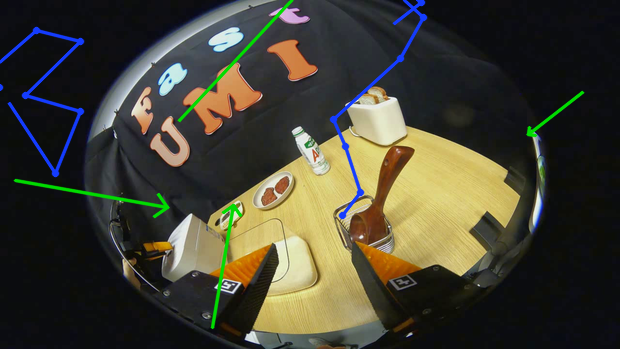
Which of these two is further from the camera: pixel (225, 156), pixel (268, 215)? pixel (225, 156)
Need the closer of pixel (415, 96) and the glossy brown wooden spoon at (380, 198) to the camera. the glossy brown wooden spoon at (380, 198)
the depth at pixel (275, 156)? roughly 77.8 centimeters
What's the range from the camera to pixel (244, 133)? roughly 67.3 centimeters
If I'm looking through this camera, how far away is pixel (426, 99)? roughly 55.7 centimeters
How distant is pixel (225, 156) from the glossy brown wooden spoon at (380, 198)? roughly 76.6 centimeters
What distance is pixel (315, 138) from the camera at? roughly 76.8 centimeters
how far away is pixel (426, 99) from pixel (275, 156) roughly 90.7 centimeters
